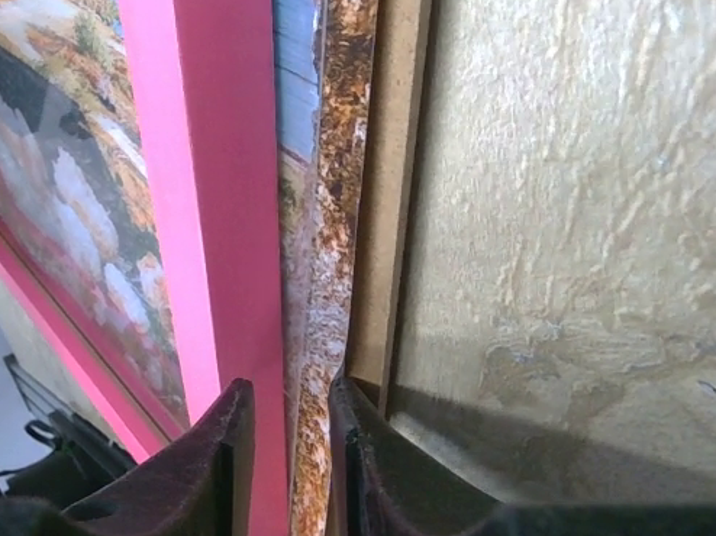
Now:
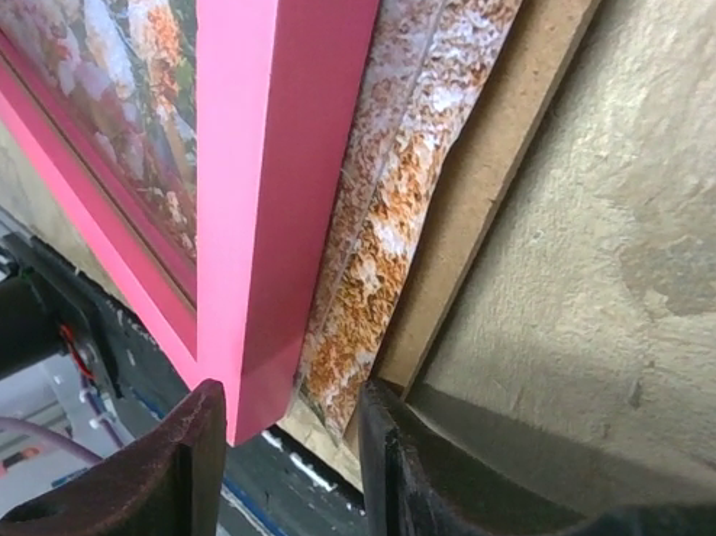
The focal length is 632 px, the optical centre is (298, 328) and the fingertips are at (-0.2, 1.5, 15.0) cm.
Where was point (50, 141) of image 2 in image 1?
[65, 333]
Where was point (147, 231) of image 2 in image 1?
[144, 399]
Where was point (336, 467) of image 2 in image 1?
out of view
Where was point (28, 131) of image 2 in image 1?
[49, 326]
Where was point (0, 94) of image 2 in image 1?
[31, 304]
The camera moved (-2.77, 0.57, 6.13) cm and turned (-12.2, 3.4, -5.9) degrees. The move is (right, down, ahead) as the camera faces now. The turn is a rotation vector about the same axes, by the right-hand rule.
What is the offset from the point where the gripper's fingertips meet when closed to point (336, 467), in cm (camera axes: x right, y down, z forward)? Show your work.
In image 1: out of view, so can't triangulate
Estimated depth ~ 20.2 cm
Right of the camera = (x - centre x) * depth / focal length = (336 - 298) * 20.2 / 632 = 1.2 cm
Down from the camera = (y - centre y) * depth / focal length = (467 - 328) * 20.2 / 632 = 4.4 cm
Offset = (right, down, depth) - fingertips = (1.2, 4.4, 20.2) - (-0.2, 1.5, 15.0) = (1.4, 2.9, 5.2) cm
Would closing now pinch that exact spot? no
